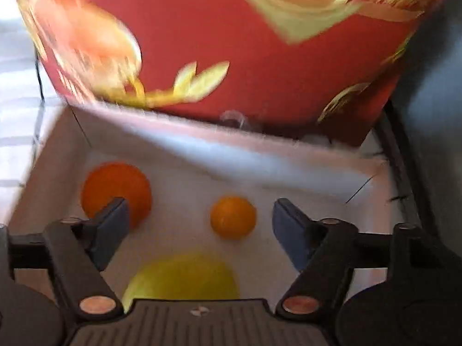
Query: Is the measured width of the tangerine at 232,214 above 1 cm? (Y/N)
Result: Y
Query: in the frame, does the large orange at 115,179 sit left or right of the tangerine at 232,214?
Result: left
